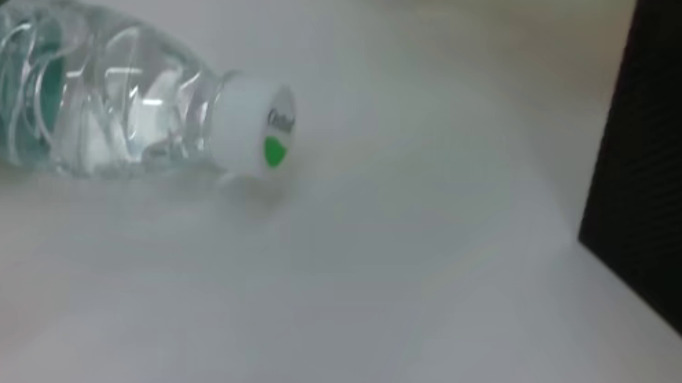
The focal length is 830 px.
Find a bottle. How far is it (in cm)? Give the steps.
Location: (59, 113)
Edges: (73, 174), (102, 8)
Apparent span = √((102 − 73)² + (174 − 8)²) = 169 px
Actual span ≈ 5.7 cm
Distance from the camera = focal length × actual span ÷ apparent span = 830 × 5.7 ÷ 169 = 28.0 cm
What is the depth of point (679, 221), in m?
0.219
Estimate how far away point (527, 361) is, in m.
0.251
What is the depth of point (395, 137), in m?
0.306
